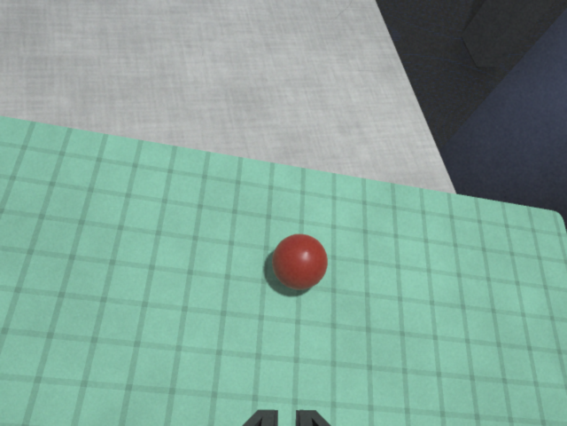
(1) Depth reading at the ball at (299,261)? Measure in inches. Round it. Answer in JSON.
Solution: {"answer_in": 14}
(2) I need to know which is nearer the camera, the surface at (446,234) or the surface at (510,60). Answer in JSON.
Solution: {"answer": "surface at (446,234)"}
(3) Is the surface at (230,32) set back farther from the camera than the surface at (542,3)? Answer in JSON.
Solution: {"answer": false}
